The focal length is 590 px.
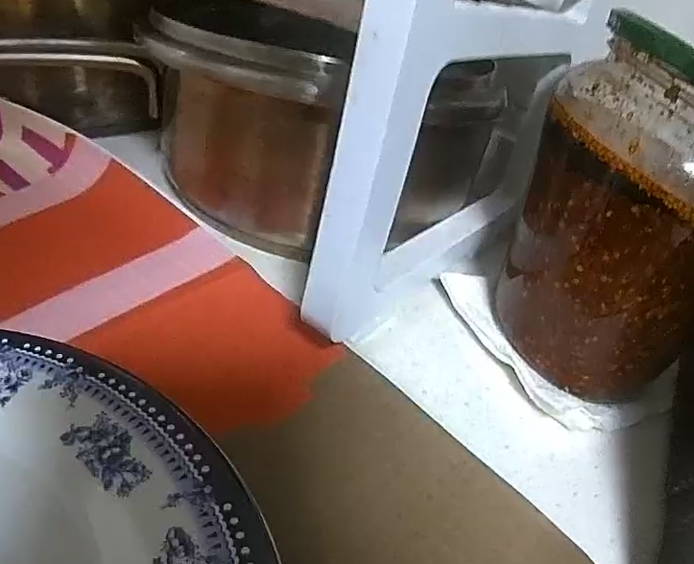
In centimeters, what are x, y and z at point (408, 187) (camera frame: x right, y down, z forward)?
(2.5, -3.8, 23.1)

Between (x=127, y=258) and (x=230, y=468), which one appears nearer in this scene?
(x=230, y=468)

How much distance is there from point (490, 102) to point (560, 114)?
0.118 feet

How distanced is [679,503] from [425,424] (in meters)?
0.100

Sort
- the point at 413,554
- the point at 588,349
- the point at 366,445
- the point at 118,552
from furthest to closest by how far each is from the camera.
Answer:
1. the point at 588,349
2. the point at 366,445
3. the point at 413,554
4. the point at 118,552

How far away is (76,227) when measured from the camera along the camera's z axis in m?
0.233

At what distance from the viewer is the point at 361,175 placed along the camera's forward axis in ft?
0.509

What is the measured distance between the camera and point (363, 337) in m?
0.221

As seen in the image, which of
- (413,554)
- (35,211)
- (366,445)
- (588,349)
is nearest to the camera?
(413,554)

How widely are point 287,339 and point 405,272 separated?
0.050 m

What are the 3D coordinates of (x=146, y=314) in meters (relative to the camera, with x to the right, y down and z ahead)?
(-0.071, 0.010, 0.202)

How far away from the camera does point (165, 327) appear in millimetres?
199

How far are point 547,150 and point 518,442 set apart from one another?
0.105 m

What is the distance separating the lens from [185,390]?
179 mm

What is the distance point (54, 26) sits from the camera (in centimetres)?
25.4

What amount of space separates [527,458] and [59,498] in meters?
0.155

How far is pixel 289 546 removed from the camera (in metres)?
0.148

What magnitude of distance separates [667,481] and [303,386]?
14.8 centimetres

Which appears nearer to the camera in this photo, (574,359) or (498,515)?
(498,515)

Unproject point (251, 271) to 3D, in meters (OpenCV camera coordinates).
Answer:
(-0.038, -0.004, 0.233)

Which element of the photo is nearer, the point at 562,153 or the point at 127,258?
the point at 562,153

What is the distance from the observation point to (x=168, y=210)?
249 mm

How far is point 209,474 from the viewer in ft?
0.382
